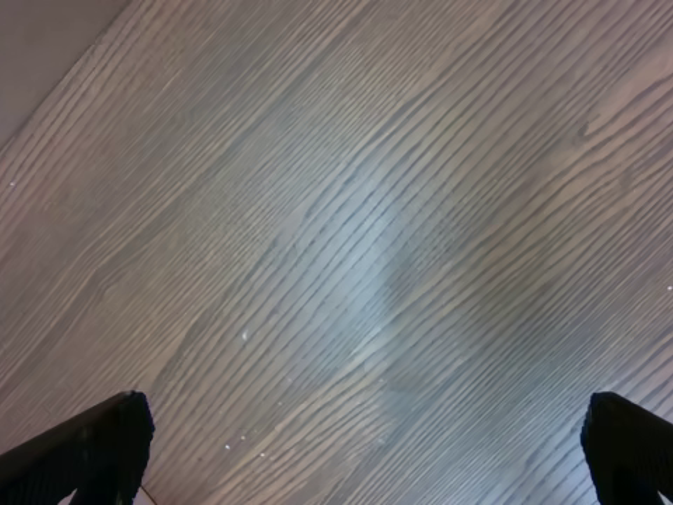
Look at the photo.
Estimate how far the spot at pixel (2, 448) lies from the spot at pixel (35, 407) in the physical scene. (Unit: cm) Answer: 5.6 centimeters
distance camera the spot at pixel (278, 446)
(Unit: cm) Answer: 41.5 centimeters
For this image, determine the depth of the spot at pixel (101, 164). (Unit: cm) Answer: 43.9 centimeters
